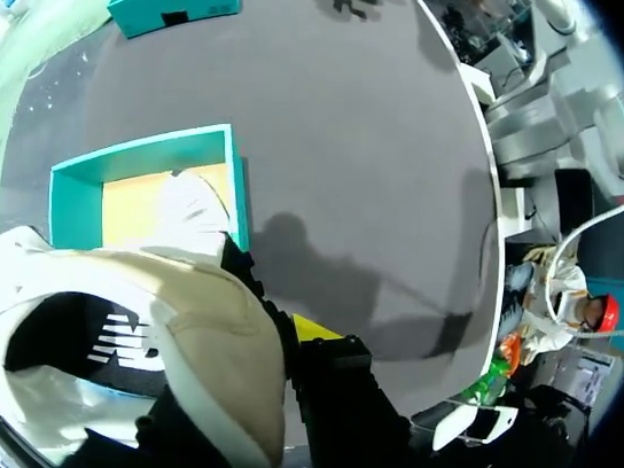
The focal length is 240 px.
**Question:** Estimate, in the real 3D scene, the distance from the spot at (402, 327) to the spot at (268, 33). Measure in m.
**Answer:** ~0.684 m

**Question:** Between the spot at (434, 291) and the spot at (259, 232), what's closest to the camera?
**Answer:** the spot at (259, 232)

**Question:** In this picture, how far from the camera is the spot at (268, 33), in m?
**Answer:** ~0.393 m

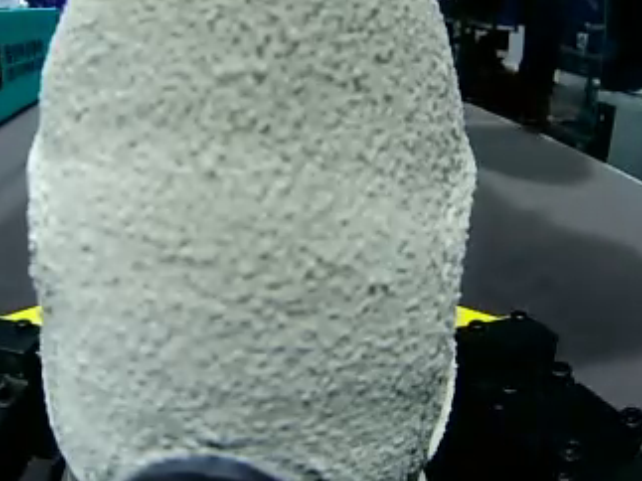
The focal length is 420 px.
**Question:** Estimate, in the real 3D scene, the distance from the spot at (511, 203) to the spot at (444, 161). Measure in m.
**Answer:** ~0.238 m

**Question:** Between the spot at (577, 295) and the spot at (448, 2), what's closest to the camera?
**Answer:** the spot at (577, 295)

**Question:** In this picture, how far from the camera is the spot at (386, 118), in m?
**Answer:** ~0.049 m

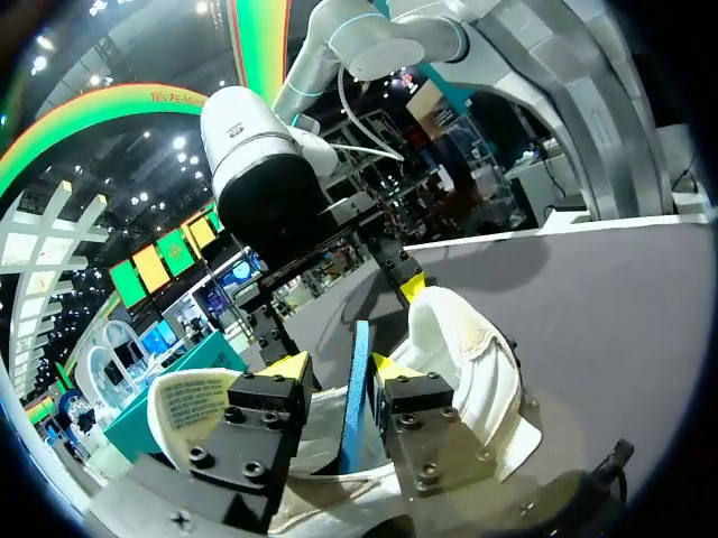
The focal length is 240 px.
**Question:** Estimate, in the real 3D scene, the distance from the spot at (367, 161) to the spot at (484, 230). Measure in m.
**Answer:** ~1.385 m

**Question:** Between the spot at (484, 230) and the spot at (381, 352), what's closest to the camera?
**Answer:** the spot at (381, 352)

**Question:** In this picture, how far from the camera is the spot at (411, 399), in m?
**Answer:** ~0.073 m

